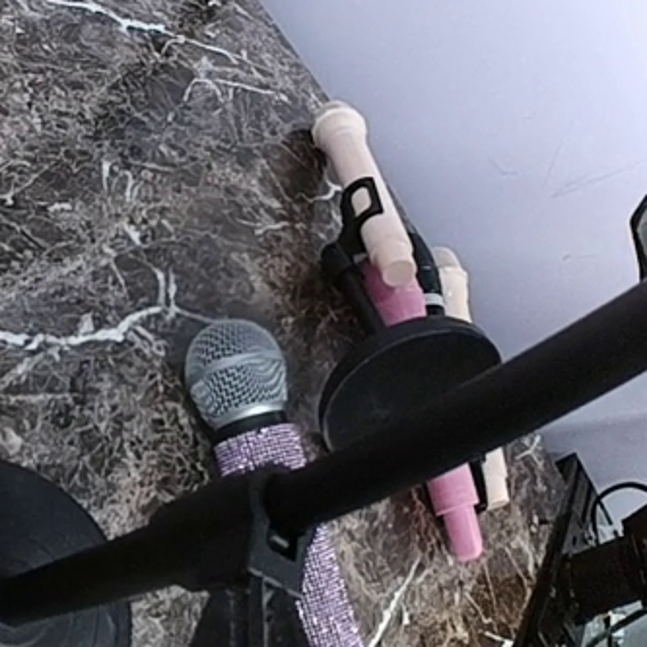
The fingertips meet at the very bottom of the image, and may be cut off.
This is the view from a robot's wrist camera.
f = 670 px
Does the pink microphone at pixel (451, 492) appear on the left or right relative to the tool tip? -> right
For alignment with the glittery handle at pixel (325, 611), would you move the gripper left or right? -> right
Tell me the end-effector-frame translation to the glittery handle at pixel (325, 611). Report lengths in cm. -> right by 3.6 / down by 15.8 / forward by 11.6
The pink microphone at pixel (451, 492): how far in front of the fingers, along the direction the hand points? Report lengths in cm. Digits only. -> 25.5
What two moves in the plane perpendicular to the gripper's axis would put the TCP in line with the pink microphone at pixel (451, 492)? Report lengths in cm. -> right by 14.2 / down by 22.2
